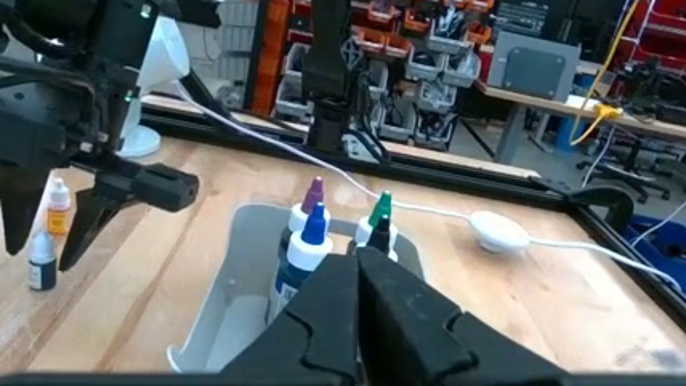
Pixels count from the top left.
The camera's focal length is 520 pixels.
which one is more distant the spot at 348,160 or the spot at 221,7 -> That's the spot at 221,7.
Quick one: the spot at 507,18 or the spot at 537,229, which is farther out from the camera? -> Probably the spot at 507,18.
What distance is there between the spot at 221,7 and the spot at 537,229? -> About 226.9 cm, straight-line.
